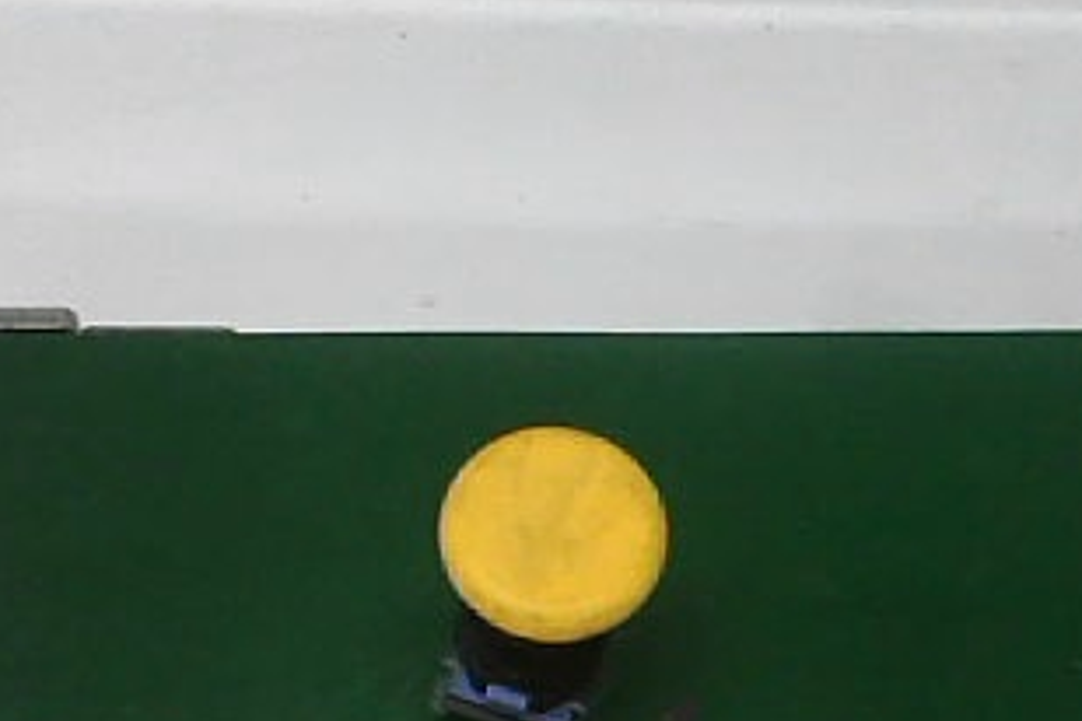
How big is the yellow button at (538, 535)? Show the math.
True size ~ 3.9 cm
Endpoints: (439, 535), (667, 535)
Apparent size = 667 - 439 = 228 px
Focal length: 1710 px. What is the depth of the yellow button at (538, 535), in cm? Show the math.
Depth = focal length * true size / apparent size = 1710 * 3.9 / 228 = 29.2 cm
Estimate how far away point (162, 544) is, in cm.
35.6
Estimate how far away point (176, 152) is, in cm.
47.1
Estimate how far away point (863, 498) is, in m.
0.376
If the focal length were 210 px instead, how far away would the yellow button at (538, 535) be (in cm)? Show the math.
Depth = focal length * true size / apparent size = 210 * 3.9 / 228 = 3.6 cm
